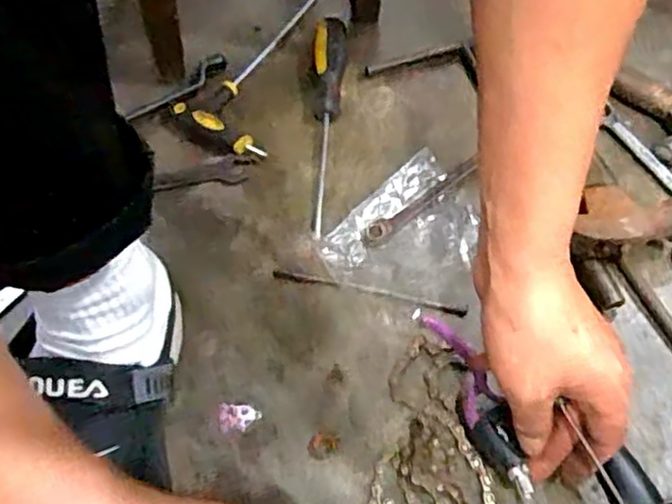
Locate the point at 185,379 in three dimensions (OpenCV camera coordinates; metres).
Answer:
(-0.109, 0.094, 0.492)

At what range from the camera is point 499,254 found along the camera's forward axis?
0.348m

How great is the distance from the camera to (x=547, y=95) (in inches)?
12.07

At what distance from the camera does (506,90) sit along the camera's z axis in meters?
0.317

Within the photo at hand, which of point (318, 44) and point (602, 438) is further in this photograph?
point (318, 44)

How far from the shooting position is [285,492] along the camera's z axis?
1.484 ft

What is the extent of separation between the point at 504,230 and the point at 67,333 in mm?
248

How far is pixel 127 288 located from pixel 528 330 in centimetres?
22.7

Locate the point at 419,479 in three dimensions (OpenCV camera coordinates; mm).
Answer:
(55, 150, 432)

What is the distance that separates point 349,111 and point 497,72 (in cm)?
30.9

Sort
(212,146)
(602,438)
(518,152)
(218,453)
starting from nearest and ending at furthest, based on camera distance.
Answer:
(518,152) < (602,438) < (218,453) < (212,146)

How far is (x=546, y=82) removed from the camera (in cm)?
30.4

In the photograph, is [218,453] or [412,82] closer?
[218,453]

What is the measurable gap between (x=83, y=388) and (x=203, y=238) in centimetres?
19.7

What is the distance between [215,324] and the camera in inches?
20.36

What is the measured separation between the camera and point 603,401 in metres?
0.359

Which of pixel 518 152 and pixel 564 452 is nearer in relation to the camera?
pixel 518 152

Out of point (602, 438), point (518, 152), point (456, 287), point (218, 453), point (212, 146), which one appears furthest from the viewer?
point (212, 146)

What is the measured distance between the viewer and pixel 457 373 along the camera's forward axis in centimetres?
48.8

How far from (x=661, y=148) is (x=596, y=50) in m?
0.335

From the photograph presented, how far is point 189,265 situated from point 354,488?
0.708ft

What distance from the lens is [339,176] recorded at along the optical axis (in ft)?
1.919

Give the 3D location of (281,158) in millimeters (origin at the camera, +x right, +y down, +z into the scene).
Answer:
(-46, -80, 595)
